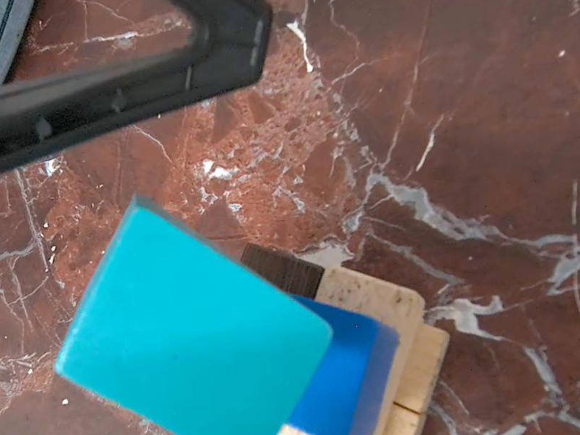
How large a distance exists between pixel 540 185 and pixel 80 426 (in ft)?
0.685

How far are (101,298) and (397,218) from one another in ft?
0.421

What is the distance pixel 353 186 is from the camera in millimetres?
193

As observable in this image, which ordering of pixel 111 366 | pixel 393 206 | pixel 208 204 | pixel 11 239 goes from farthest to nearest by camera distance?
pixel 11 239
pixel 208 204
pixel 393 206
pixel 111 366

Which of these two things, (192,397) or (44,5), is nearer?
(192,397)

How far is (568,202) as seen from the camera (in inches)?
6.48

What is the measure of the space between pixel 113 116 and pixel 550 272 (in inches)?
5.37

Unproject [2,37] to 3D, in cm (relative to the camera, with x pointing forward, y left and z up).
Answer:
(28.8, 18.0, 10.5)

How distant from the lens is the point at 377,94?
19.9 cm

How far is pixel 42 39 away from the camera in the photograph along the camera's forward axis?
29.8 centimetres

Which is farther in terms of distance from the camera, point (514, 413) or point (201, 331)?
point (514, 413)

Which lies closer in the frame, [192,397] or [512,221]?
[192,397]

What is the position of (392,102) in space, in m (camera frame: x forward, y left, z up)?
(0.196, -0.037, 0.040)

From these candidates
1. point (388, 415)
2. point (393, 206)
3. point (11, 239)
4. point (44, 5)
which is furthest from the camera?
point (44, 5)

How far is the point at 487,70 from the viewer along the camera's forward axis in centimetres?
18.6

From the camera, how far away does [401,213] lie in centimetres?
18.3

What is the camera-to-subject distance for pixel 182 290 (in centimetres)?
7.9

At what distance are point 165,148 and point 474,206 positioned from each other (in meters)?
0.140

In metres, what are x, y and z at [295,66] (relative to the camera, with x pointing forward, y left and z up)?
(0.218, 0.000, 0.060)

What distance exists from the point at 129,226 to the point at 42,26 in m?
0.287

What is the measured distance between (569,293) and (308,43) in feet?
0.436

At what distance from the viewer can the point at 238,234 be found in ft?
0.677

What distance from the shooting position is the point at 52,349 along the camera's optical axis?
23.1cm
